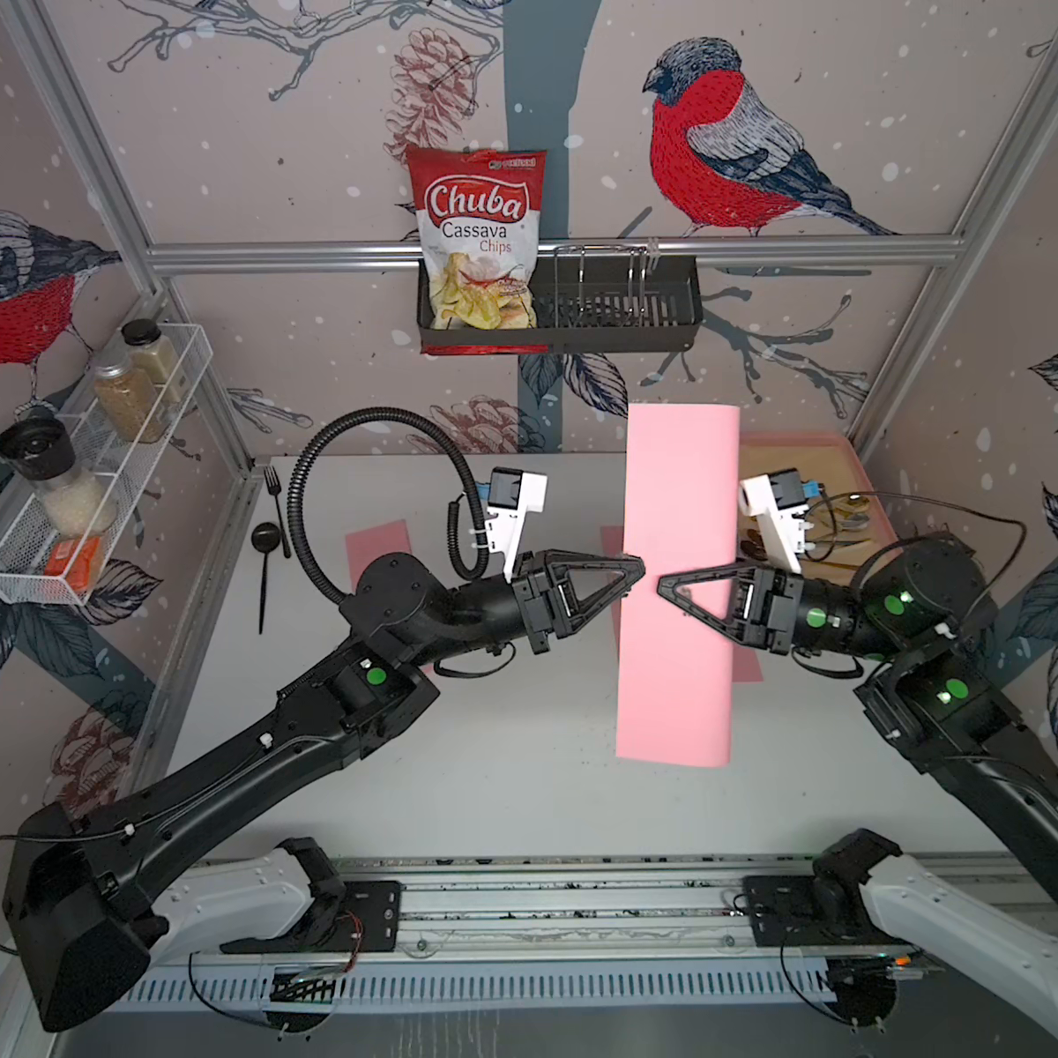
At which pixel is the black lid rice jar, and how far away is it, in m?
(42, 451), 0.648 m
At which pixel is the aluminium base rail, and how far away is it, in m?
(454, 906), 0.765 m
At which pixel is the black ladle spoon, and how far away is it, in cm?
(266, 537), 110.2 cm
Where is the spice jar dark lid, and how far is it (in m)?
(153, 353), 0.816 m
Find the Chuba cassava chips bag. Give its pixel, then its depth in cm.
(477, 213), 83.1 cm
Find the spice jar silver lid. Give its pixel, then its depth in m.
(125, 394), 0.762 m
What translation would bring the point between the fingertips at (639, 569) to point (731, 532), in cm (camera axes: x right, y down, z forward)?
7.4, -3.2, -0.5
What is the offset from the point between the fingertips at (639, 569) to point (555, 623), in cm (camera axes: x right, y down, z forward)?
-7.1, 4.2, -1.4
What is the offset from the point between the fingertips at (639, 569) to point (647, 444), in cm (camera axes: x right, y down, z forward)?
0.7, -10.4, 0.2
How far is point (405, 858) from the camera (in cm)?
81.2
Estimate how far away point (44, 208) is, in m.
0.78
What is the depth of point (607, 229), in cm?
96.3
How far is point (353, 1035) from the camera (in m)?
0.68
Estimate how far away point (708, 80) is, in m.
0.81
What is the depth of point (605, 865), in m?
0.80
